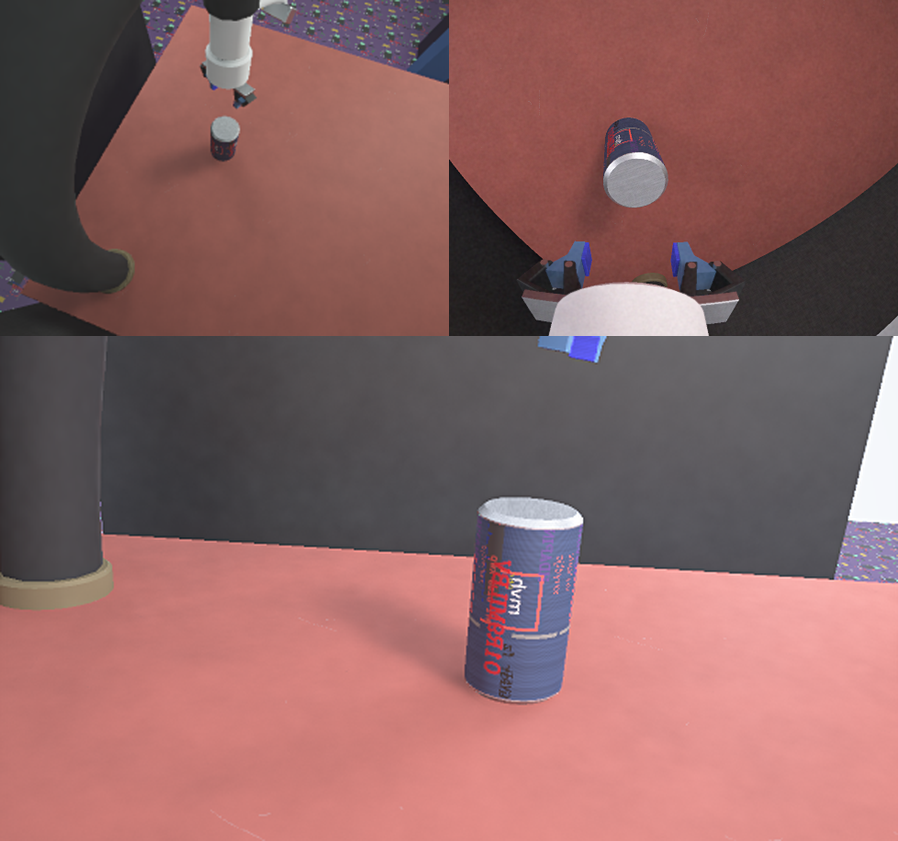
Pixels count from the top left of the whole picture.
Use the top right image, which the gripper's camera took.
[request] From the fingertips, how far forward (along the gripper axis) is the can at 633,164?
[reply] Approx. 91 millimeters.
